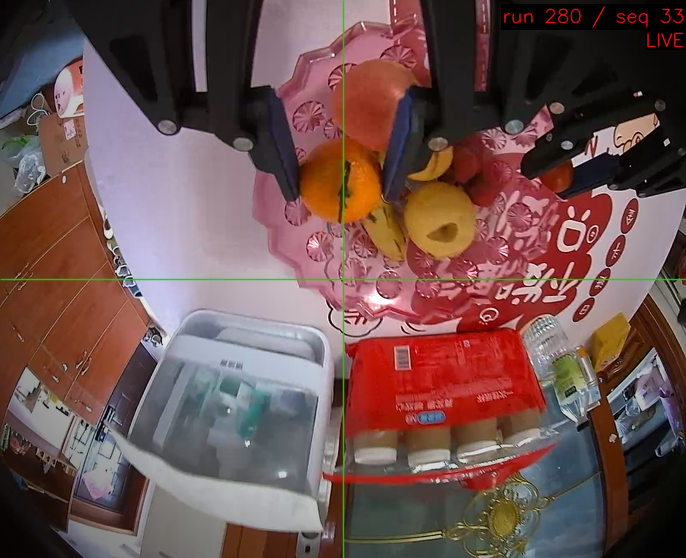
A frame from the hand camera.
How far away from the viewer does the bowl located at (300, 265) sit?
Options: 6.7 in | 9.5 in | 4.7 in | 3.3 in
9.5 in
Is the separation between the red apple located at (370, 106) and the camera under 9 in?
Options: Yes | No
Yes
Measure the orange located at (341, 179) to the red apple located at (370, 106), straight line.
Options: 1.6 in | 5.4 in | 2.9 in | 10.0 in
2.9 in
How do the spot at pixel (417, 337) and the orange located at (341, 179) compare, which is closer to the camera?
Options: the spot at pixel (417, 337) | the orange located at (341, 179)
the orange located at (341, 179)
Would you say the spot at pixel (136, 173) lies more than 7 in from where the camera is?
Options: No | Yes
Yes
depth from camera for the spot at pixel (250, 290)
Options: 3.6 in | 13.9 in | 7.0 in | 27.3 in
13.9 in
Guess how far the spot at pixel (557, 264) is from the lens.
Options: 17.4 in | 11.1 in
11.1 in
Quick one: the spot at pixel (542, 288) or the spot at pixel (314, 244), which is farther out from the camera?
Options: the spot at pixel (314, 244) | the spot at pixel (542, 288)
the spot at pixel (542, 288)
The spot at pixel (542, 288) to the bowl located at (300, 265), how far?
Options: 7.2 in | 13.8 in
13.8 in
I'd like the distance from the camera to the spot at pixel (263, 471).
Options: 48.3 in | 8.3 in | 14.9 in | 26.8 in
8.3 in
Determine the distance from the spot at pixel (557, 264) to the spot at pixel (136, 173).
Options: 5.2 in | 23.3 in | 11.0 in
23.3 in
